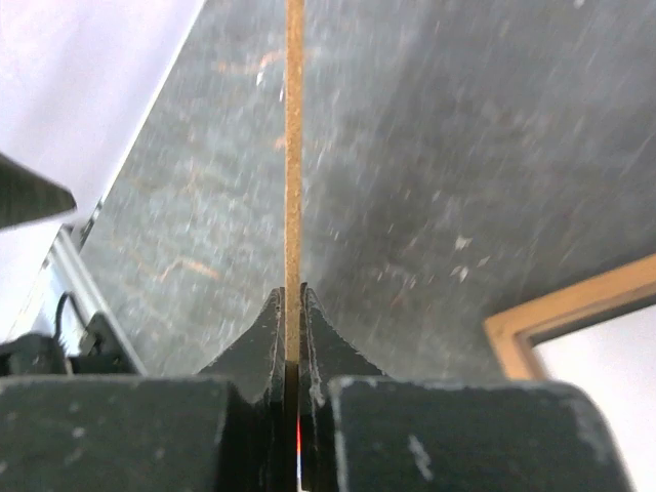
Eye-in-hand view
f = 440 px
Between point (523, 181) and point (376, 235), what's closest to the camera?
point (523, 181)

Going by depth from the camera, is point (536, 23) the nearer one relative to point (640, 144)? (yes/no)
no

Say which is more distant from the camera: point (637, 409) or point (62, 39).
point (62, 39)

